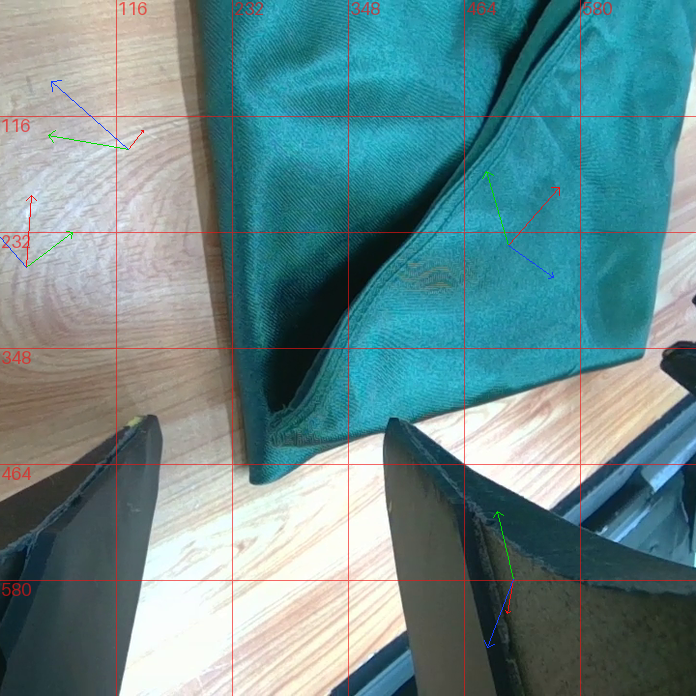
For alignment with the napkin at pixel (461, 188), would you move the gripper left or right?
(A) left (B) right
B
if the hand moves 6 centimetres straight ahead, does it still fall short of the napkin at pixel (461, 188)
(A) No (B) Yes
B
